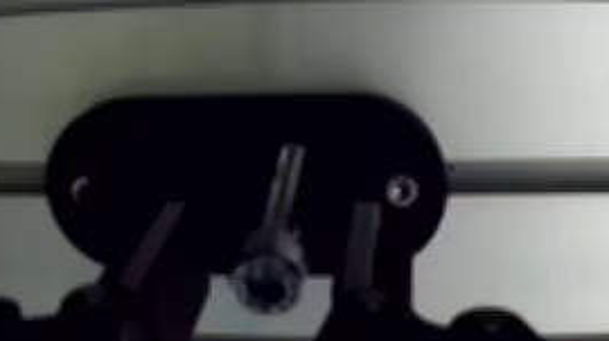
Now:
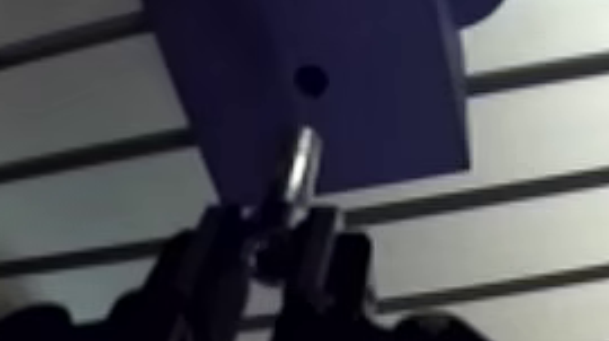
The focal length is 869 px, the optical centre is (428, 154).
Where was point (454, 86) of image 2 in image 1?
out of view
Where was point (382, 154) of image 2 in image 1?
out of view
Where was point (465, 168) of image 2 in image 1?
out of view
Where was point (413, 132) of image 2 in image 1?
out of view
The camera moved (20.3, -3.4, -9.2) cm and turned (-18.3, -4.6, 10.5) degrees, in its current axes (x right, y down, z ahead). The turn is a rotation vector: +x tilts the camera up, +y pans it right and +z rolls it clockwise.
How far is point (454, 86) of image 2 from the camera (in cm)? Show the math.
In image 1: out of view, so can't triangulate
Estimated depth ≈ 23.5 cm
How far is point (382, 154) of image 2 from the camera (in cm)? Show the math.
In image 1: out of view, so can't triangulate
Estimated depth ≈ 24.1 cm
